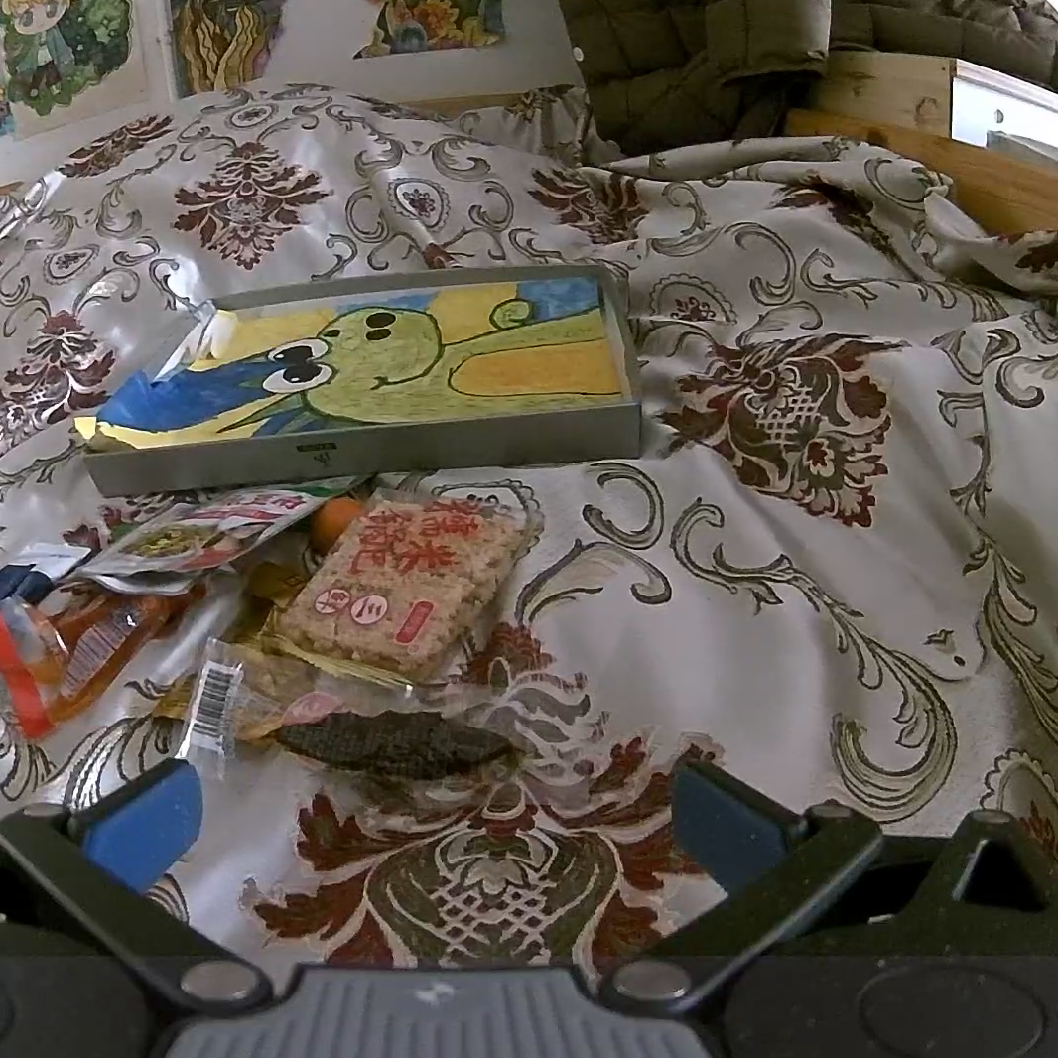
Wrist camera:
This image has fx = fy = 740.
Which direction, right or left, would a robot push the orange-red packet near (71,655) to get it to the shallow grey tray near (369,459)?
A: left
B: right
B
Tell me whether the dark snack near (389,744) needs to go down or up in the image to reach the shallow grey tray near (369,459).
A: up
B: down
A
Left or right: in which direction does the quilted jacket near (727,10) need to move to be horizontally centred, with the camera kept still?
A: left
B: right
A
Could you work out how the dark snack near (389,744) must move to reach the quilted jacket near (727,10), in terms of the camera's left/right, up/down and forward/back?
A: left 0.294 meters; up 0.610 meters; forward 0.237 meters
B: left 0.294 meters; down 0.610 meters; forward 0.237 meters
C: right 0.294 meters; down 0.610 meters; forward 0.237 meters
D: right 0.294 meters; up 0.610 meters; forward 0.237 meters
D
